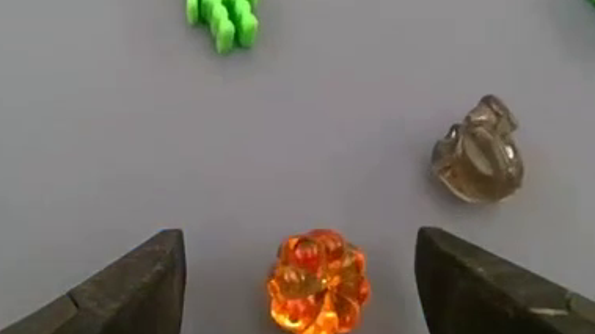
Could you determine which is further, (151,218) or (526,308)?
(151,218)

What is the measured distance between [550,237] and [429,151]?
3.6 centimetres

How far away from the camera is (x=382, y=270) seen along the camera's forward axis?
12.1 cm

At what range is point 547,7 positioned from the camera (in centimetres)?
16.0

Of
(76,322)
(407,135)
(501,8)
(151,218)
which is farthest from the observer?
(501,8)

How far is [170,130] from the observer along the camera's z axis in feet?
0.403

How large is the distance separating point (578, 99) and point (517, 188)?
0.036 m

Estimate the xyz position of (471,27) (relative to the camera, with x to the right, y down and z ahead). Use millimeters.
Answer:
(49, -40, 152)

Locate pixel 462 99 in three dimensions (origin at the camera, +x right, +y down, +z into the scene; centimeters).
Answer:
(4.4, -1.8, 14.3)

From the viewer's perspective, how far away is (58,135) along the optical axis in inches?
4.60

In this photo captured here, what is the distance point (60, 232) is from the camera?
10.9 centimetres

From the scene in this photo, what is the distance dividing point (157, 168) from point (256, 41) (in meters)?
0.044

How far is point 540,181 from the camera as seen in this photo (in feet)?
0.454

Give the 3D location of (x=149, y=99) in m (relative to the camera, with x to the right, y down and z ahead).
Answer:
(-0.037, -0.017, 0.125)

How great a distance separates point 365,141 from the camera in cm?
13.2

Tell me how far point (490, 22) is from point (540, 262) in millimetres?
70

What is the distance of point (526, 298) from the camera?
75 millimetres

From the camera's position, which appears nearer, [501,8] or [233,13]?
[233,13]

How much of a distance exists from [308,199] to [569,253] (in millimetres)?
67

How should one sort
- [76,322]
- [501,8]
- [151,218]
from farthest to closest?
1. [501,8]
2. [151,218]
3. [76,322]

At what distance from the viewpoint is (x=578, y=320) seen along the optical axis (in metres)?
0.069

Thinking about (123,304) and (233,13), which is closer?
(123,304)
